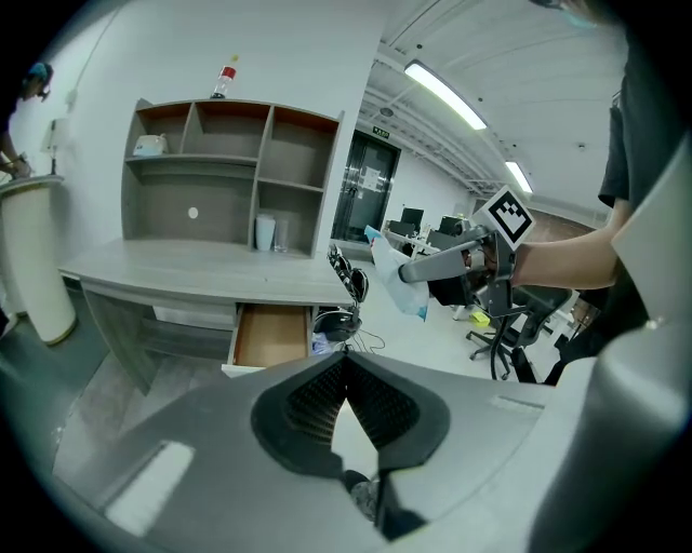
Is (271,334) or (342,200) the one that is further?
(342,200)

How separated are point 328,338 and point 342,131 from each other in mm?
1138

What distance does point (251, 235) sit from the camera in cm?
57.6

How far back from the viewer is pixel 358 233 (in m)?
3.823

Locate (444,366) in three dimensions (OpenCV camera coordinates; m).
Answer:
(0.854, 0.808, 1.165)

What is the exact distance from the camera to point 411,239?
294.3cm

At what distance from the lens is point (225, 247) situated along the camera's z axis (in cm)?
56.4

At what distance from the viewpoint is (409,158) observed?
10.942 feet

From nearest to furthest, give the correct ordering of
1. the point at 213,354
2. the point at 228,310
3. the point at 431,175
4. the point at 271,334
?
the point at 228,310, the point at 271,334, the point at 213,354, the point at 431,175

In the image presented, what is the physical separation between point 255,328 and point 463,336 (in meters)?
2.132

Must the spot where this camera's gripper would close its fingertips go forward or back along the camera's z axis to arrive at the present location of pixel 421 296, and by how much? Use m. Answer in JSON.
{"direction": "forward", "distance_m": 0.084}

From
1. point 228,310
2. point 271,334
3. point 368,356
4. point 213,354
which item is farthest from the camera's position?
point 213,354

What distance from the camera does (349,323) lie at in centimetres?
98.0

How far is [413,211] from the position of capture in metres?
3.078

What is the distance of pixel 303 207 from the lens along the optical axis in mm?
695

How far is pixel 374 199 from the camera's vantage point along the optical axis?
11.817 feet

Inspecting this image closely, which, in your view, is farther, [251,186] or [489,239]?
[251,186]

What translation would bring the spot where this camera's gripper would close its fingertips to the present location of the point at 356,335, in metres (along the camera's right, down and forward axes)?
(0.084, 0.481, 1.231)

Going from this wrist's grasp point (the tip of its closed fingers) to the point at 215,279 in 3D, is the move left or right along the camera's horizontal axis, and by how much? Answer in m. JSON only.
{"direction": "left", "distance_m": 0.340}

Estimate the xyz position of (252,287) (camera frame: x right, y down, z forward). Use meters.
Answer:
(-0.228, 0.036, 0.369)

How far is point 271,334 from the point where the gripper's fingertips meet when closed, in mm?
397

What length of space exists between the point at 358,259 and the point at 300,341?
3.254 metres

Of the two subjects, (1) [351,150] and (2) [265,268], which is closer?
(2) [265,268]

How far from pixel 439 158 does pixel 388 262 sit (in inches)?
183.97

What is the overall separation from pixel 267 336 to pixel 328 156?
2.422ft

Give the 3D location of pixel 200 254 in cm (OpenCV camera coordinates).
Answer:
(-50.5, -6.5, 45.8)

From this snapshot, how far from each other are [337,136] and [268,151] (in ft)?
0.943
